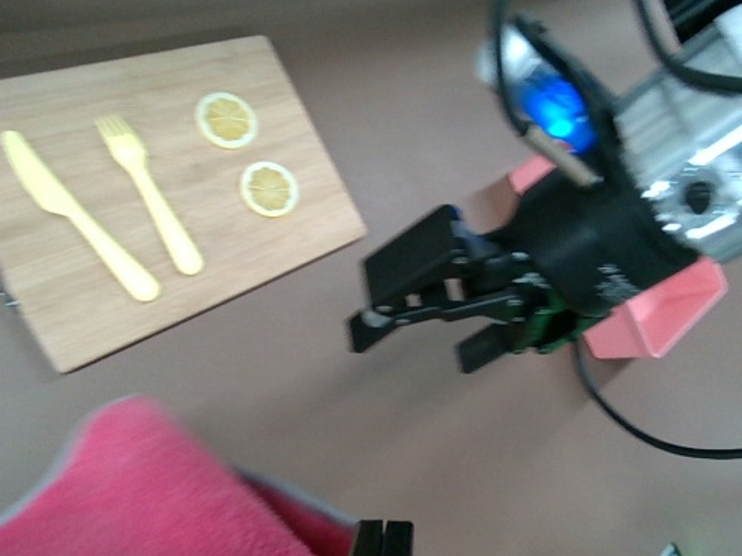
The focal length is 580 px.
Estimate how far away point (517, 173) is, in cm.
85.3
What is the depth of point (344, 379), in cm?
63.6
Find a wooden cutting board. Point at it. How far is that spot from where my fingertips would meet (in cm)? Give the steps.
Where the fingertips would meet: at (382, 555), depth ≈ 16.4 cm
Wooden cutting board: at (81, 317), depth ≈ 49.6 cm
Ahead = object depth − fingertip depth = 49.6 − 16.4 = 33.2 cm
Right of the fingertips ≈ -27.9 cm
Down from the fingertips ≈ -7.7 cm
Distance = √(ahead² + right² + down²) = √(33.2² + (-27.9)² + (-7.7)²) = 44.0 cm
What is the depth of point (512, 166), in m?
0.856
